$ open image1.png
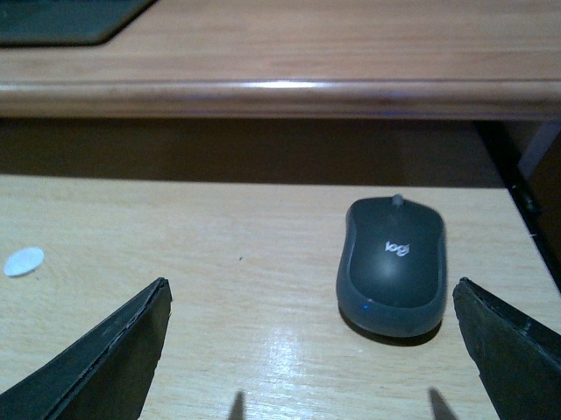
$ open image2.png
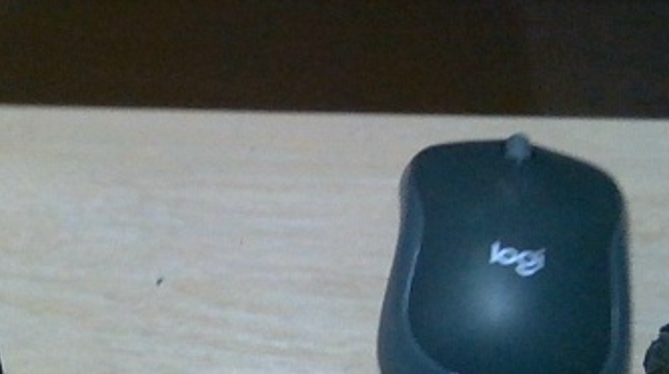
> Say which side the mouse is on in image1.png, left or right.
right
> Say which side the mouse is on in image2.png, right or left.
right
